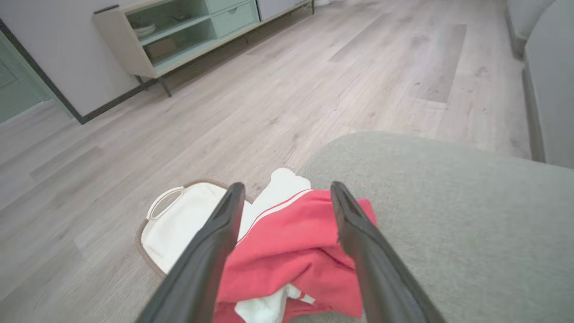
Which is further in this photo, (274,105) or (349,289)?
(274,105)

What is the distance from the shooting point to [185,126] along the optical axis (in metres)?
1.14

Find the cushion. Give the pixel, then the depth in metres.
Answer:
[448,216], 0.206 metres

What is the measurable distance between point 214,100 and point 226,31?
2.189 feet

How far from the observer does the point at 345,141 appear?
0.33 meters

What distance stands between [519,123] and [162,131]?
5.227 ft

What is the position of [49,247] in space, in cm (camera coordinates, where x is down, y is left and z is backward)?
(27.2, 84.7, -72.9)

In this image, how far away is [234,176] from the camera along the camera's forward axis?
0.83 metres

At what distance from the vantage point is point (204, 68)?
169.4cm

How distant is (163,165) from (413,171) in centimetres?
97.6

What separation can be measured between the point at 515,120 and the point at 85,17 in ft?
7.26

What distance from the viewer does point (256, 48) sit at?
1.84 m

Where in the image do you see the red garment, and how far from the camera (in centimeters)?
[289, 244], 15.8 centimeters

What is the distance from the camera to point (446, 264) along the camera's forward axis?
0.18m

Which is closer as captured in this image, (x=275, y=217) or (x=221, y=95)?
(x=275, y=217)

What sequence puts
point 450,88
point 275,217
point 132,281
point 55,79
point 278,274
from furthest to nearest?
1. point 55,79
2. point 450,88
3. point 132,281
4. point 275,217
5. point 278,274

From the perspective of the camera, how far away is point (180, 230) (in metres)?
0.55

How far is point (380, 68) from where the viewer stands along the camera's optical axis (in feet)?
4.10

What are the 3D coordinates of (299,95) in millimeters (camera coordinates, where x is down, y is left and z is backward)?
(-410, -68, -1183)
